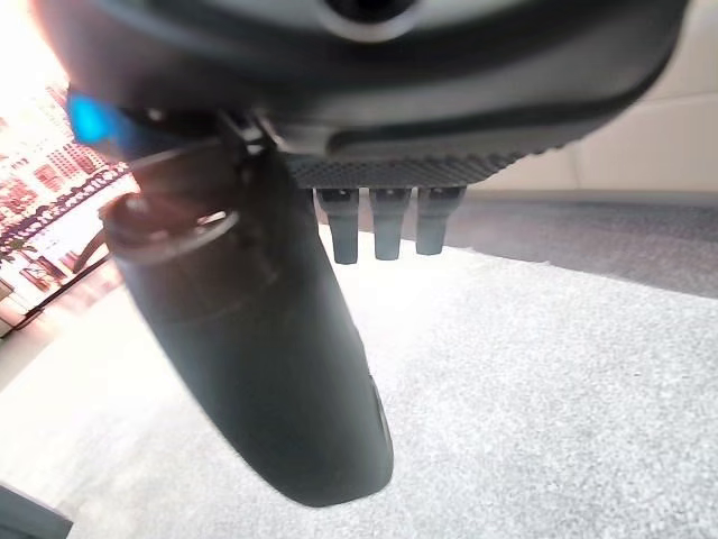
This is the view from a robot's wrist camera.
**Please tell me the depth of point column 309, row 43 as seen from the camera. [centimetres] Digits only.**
4.3

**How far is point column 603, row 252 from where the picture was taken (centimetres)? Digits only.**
56.9

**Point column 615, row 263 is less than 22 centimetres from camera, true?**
no

